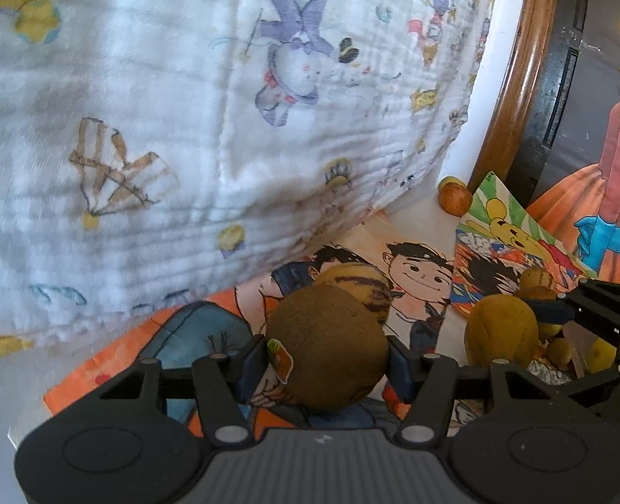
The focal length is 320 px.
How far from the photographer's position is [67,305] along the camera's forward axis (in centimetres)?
8.9

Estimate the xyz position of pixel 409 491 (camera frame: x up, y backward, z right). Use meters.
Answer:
(-0.039, -0.038, 0.016)

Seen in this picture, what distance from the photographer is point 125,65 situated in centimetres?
6.7

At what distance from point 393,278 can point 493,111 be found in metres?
0.518

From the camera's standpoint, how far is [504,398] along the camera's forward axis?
64mm

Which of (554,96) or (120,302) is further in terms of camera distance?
(554,96)

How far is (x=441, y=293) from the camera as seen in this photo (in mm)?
287

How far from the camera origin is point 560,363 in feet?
0.699

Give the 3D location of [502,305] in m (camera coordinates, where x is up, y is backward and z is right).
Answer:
(-0.034, -0.177, 0.125)

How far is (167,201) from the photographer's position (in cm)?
10.1

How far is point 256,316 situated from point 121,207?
12.2cm

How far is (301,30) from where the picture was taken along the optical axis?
108 millimetres

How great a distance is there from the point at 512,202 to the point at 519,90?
0.251 metres

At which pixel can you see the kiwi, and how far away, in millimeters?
(327, 349), 122 millimeters

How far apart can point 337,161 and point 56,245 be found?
5.87 inches

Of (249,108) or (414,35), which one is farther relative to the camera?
(414,35)

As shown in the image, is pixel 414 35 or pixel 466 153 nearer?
pixel 414 35

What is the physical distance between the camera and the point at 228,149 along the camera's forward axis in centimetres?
11.2
